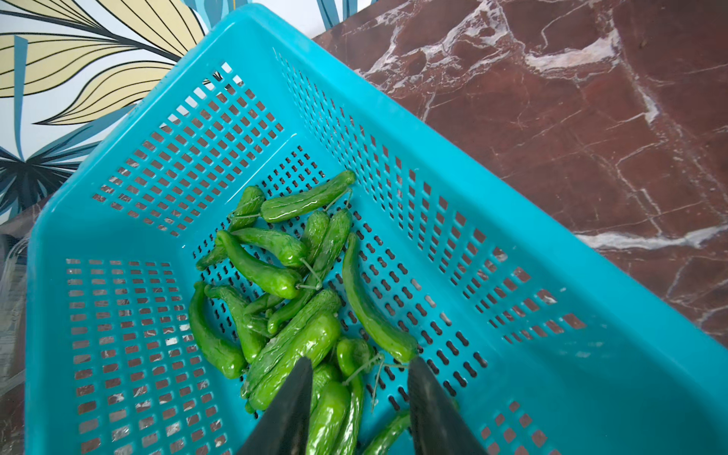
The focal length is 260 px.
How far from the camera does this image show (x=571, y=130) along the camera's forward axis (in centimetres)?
19.8

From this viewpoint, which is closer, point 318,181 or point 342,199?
point 342,199

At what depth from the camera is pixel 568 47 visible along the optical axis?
0.721 ft

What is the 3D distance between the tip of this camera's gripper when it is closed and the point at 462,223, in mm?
81

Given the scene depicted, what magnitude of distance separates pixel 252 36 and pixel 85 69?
11.49 inches

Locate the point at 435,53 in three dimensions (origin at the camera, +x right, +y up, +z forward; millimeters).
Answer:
(81, 167, 267)

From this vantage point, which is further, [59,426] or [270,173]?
[270,173]

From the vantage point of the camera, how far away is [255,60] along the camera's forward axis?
238mm

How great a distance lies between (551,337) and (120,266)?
351mm

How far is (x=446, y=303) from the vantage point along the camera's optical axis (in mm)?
186

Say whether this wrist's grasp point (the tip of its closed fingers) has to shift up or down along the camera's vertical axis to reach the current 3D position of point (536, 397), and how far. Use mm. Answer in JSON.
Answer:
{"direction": "down", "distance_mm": 40}

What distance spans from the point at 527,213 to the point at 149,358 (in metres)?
0.286

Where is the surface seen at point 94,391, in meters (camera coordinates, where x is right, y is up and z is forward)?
(-0.184, -0.109, 0.178)

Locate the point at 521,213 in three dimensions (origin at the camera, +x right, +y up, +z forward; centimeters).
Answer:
(6.0, 0.4, 9.4)

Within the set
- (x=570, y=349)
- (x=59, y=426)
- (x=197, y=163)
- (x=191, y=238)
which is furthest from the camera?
(x=191, y=238)

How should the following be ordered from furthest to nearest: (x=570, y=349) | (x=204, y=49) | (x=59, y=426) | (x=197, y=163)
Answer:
(x=197, y=163) → (x=204, y=49) → (x=59, y=426) → (x=570, y=349)

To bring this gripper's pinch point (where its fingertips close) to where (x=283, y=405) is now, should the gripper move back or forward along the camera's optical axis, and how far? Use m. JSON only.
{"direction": "back", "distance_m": 0.025}

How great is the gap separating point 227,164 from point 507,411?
0.316 metres

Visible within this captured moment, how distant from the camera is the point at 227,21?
21.5 centimetres

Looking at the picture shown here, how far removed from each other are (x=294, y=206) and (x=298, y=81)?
99 millimetres

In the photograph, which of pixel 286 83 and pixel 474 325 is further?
pixel 286 83

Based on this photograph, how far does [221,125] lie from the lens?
0.855 feet

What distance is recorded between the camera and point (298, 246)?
0.211 meters

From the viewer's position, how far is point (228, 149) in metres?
0.275

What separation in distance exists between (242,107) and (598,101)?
311 mm

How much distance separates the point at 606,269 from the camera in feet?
0.267

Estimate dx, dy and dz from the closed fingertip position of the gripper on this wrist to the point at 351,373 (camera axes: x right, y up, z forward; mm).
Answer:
(-5, -43, 77)
